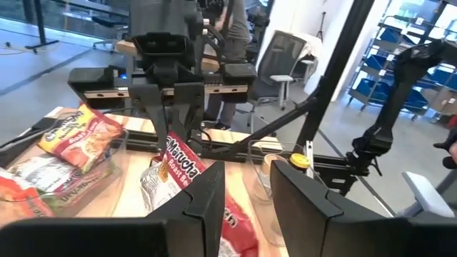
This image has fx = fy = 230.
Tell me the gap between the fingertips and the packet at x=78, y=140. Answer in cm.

approx 43.6 centimeters

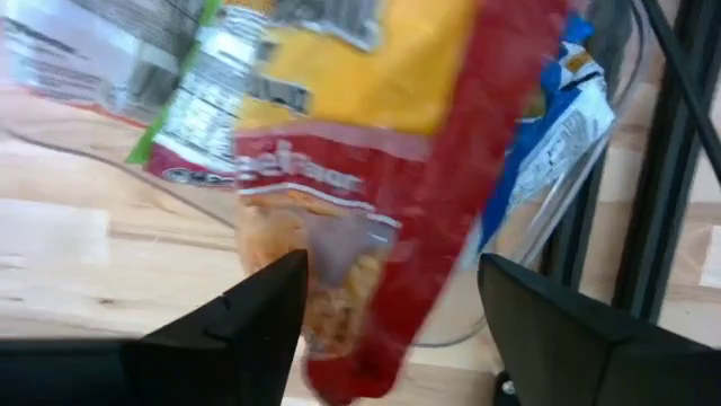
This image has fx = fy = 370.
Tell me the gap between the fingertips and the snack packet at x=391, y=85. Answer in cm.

approx 5.6 centimeters

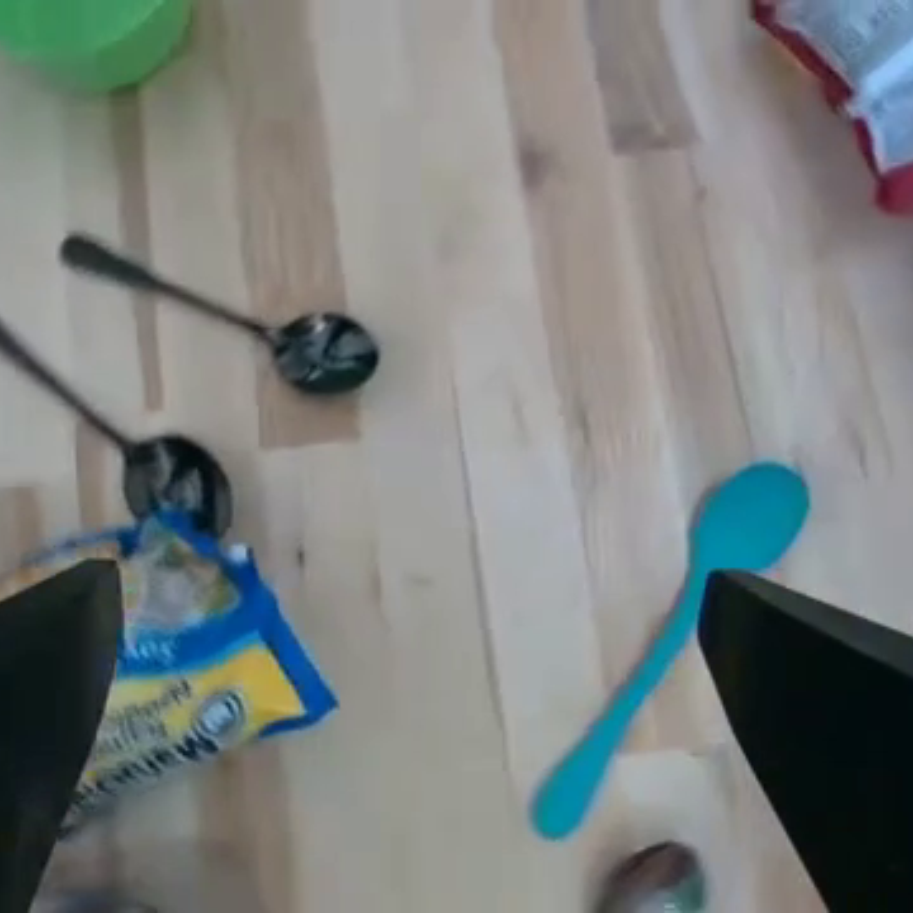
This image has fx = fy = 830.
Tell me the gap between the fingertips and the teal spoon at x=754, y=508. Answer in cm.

approx 27.6 centimeters

